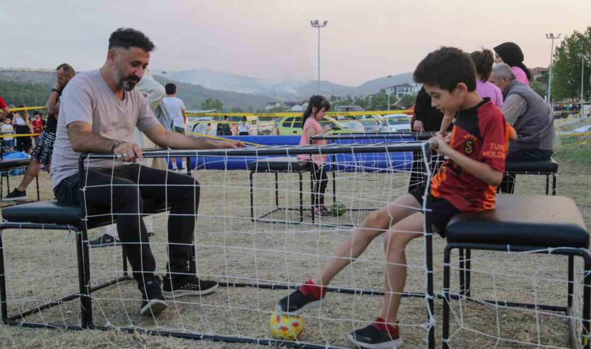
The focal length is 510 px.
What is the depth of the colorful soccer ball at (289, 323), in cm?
241.0
